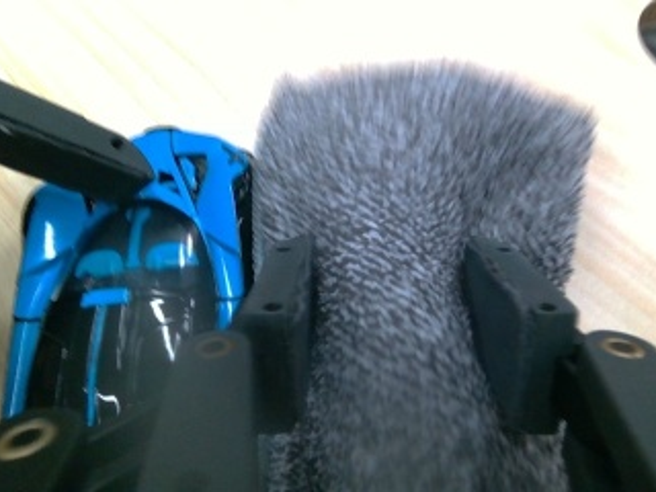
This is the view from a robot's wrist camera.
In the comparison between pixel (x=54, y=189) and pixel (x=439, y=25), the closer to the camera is pixel (x=54, y=189).
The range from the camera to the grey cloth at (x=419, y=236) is 4 inches.
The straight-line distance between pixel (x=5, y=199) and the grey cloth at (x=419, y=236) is 6 inches.
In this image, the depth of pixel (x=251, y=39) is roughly 7 inches.
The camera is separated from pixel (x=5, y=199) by 6 inches.
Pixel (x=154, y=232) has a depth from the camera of 5 inches.
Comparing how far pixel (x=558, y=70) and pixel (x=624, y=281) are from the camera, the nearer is pixel (x=624, y=281).
